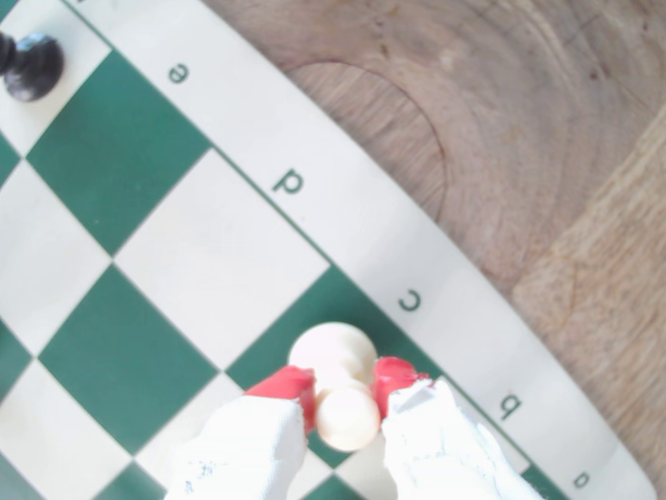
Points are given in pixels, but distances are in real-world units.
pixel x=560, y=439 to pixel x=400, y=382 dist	60 millimeters
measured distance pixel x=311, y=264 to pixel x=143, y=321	42 millimeters
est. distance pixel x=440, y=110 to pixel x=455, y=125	5 millimeters
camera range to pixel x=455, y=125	126 millimeters
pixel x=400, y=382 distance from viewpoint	103 millimeters
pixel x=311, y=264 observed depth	127 millimeters
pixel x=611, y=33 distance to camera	123 millimeters
